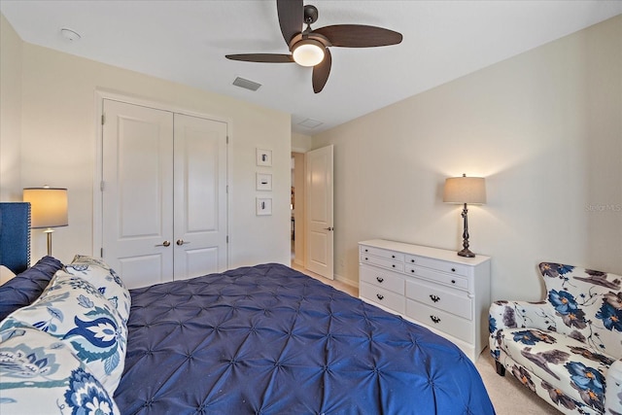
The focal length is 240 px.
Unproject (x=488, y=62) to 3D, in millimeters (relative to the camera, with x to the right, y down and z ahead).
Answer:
(1674, -1366, 2291)

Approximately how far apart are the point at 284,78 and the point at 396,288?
8.54 feet

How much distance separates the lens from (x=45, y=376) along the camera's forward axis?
53 cm

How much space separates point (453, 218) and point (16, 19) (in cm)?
408

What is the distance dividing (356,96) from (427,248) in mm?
2016

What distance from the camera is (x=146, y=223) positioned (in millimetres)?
2543

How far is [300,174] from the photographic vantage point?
511 centimetres

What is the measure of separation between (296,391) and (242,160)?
282 cm

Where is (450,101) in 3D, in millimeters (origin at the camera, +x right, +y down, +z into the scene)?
(1528, -1161, 2660)

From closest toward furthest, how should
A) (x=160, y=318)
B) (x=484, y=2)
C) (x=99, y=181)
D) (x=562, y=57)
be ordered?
(x=160, y=318) < (x=484, y=2) < (x=562, y=57) < (x=99, y=181)

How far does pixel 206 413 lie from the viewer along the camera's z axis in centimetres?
73

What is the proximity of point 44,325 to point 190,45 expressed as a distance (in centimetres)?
219

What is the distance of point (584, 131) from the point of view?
6.13 ft

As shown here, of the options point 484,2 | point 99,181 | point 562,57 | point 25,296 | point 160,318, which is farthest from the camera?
point 99,181

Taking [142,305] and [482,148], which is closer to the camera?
[142,305]

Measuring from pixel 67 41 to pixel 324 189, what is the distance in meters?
3.31

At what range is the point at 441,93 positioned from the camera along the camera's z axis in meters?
2.73

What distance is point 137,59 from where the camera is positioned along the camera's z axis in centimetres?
227

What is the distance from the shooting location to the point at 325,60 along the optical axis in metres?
1.79

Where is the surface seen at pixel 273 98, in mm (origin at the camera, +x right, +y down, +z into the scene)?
(-475, -1381, 3080)

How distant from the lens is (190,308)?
1.40 metres

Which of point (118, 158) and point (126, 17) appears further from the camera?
point (118, 158)

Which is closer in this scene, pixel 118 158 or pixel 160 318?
pixel 160 318
